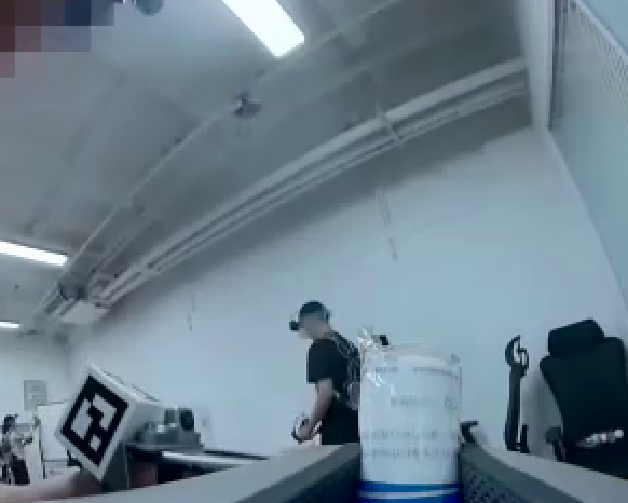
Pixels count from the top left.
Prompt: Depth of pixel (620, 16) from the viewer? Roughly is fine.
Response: 2ft.

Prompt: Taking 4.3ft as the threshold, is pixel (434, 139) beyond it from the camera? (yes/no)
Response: Yes.

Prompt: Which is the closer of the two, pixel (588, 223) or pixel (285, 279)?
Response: Pixel (588, 223).

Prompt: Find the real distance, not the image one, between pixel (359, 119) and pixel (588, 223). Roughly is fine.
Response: 6ft.

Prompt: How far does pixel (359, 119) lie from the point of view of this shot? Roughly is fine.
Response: 9ft.

